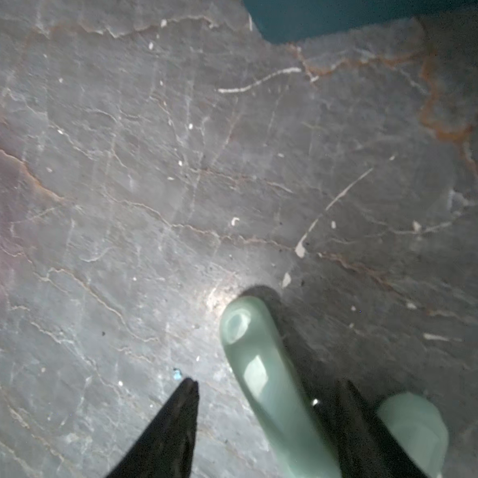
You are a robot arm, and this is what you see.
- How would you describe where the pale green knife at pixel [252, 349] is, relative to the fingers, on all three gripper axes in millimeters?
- Left: 7 millimeters, up: 7 millimeters, forward: 11 millimeters
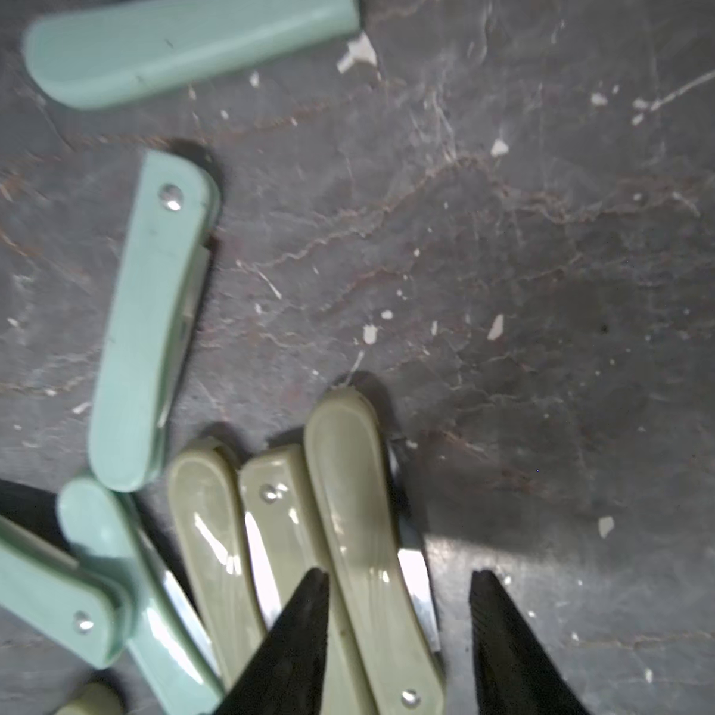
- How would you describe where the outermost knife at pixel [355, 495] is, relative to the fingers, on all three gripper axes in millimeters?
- Left: 15 millimeters, up: 4 millimeters, forward: 24 millimeters
